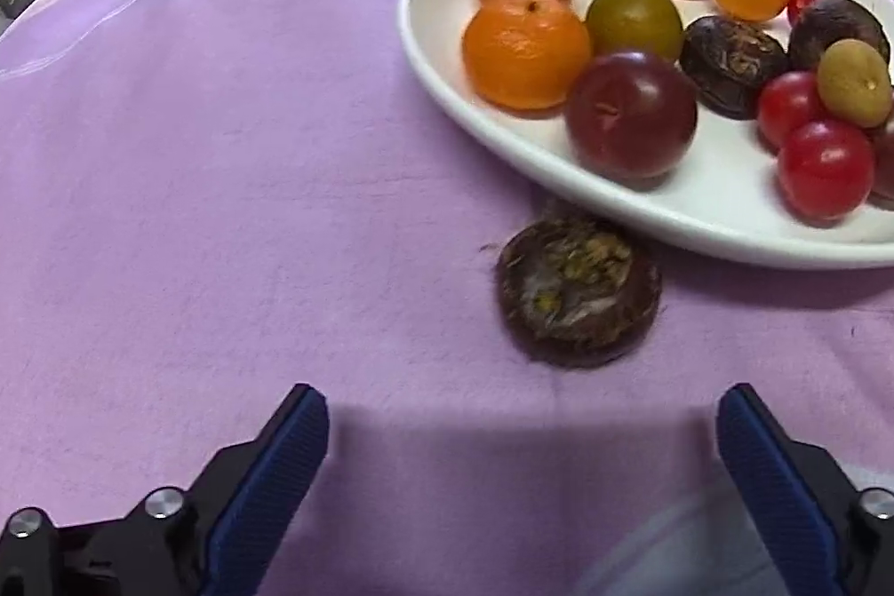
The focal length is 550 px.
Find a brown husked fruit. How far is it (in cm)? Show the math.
Location: (578, 289)
Edge pixels: (529, 225), (622, 350)
Span in the image = √((622 − 529)² + (350 − 225)²) = 156 px
True span ≈ 3.9 cm
Distance = focal length × true span / span in the image = 550 × 3.9 / 156 = 13.8 cm
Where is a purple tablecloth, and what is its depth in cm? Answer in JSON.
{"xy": [173, 195], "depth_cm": 16.8}
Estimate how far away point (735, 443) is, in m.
0.102
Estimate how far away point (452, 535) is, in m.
0.112
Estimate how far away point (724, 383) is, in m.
0.135
